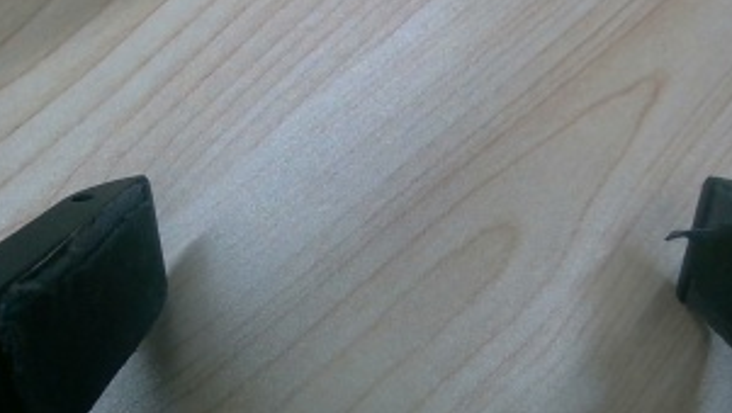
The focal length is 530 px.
- Find the depth of the surface at <249, 86>. (in millimeters)
- 113 mm
- Find the depth of the surface at <511, 32>. (in millimeters)
- 117 mm
- Find the depth of the surface at <555, 341>. (in millimeters)
- 91 mm
